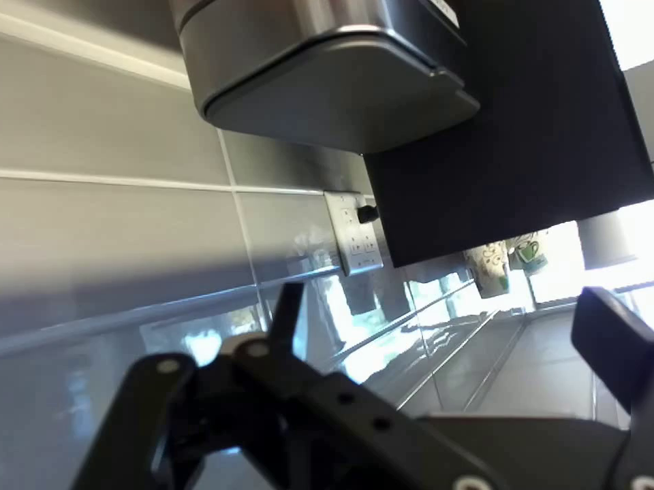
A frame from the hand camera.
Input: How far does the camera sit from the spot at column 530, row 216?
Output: 16.9 inches.
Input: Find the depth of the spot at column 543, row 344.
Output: 57.3 inches.
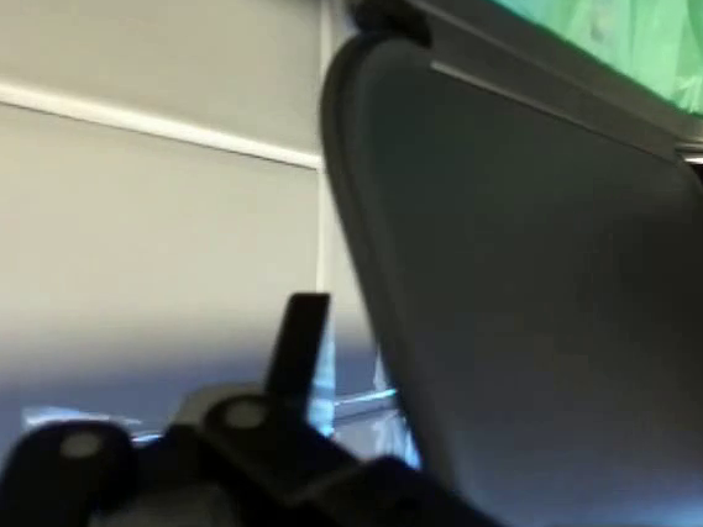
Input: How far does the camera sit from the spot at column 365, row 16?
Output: 6.3 inches.
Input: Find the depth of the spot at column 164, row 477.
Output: 4.5 inches.
